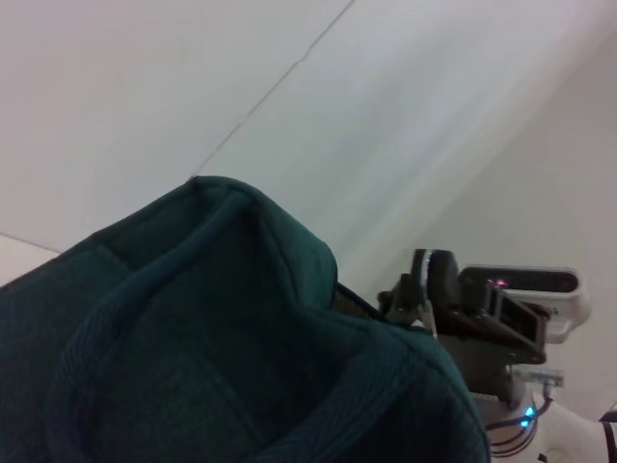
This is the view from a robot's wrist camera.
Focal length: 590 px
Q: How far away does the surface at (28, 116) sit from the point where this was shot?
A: ~462 mm
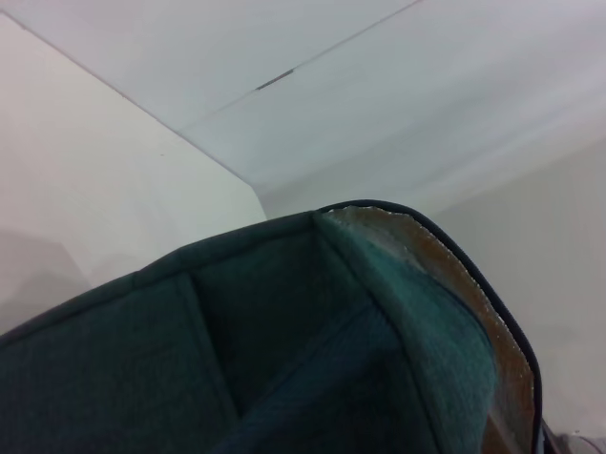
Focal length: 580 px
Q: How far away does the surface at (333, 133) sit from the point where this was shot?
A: ~794 mm
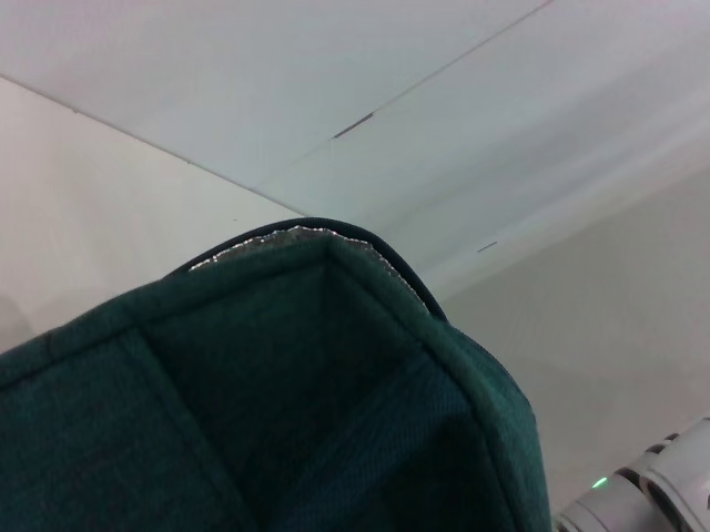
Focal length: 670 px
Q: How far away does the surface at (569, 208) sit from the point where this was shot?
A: ~1312 mm
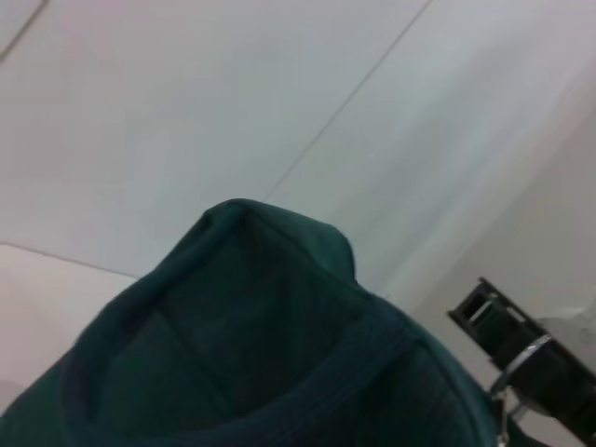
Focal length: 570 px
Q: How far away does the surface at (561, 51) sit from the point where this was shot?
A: ~1107 mm
